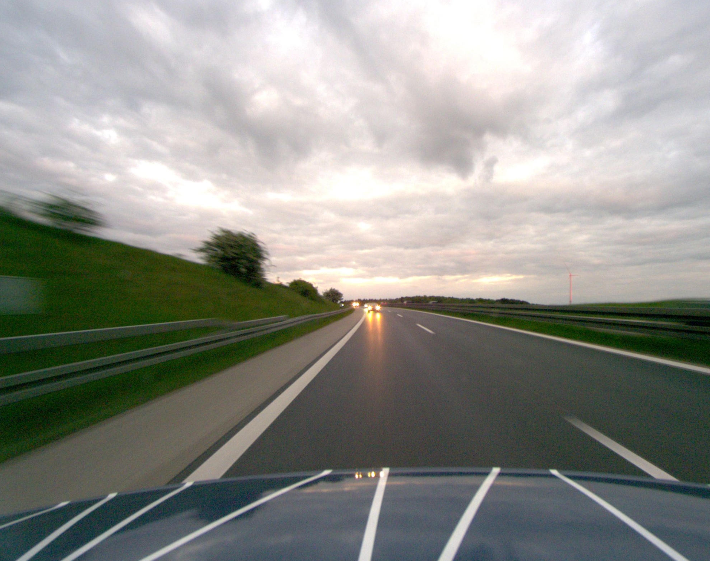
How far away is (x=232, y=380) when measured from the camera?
740 cm

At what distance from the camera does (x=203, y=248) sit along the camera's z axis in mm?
32384

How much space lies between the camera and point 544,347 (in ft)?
32.1

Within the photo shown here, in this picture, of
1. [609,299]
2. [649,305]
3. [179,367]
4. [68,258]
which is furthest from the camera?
[609,299]

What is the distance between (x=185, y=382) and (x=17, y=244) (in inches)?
464

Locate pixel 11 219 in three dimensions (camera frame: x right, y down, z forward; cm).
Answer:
(-1466, -253, 1590)

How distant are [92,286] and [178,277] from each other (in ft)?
24.1

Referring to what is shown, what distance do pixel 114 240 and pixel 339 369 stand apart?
21476 millimetres

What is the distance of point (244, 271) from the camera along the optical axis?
102 feet

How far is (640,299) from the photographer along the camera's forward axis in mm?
29535

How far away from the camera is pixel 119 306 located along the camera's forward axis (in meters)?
13.1

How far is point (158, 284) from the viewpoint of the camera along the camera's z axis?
18019mm

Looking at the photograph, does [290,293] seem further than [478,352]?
Yes

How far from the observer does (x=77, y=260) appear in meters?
15.3

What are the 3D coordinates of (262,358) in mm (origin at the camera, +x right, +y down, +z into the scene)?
(-2790, 2404, 10165)

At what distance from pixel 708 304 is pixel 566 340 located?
23040mm

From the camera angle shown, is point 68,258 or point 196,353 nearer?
point 196,353

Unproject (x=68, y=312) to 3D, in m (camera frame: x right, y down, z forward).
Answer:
(-8.30, 0.97, 10.40)

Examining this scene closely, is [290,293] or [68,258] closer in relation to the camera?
[68,258]

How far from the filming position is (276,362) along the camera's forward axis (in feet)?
31.0

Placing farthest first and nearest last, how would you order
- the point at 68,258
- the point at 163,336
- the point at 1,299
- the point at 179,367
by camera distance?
the point at 68,258 > the point at 1,299 > the point at 179,367 > the point at 163,336

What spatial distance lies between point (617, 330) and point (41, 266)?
19430 mm

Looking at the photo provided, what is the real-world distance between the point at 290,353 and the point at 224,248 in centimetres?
2492
